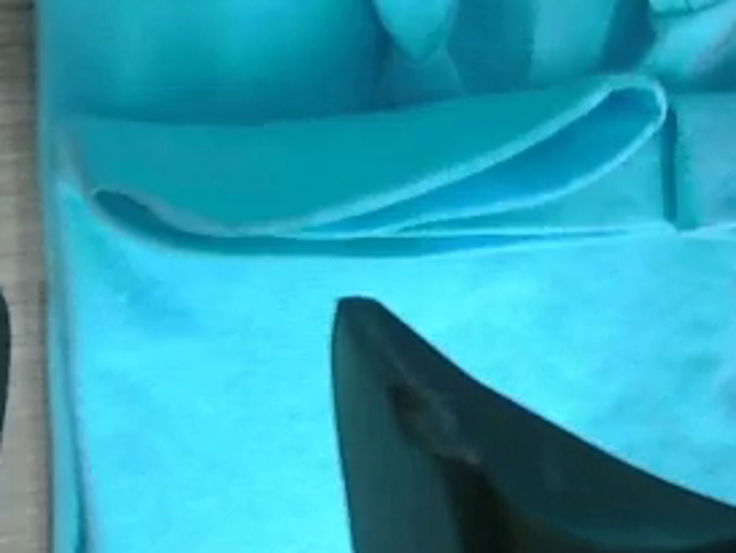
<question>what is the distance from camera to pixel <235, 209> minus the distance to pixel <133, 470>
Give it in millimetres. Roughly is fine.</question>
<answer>About -43 millimeters</answer>
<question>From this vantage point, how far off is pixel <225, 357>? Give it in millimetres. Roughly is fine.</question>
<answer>About 221 millimeters</answer>
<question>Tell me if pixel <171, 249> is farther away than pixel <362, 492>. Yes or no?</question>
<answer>Yes</answer>
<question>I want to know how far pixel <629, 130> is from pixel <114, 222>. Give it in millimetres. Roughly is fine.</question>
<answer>About 96 millimeters</answer>
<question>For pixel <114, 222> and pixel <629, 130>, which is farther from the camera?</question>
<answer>Pixel <629, 130></answer>
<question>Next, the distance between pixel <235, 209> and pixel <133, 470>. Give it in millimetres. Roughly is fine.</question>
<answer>About 72 millimeters</answer>
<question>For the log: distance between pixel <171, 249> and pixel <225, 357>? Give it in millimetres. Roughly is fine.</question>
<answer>About 43 millimeters</answer>
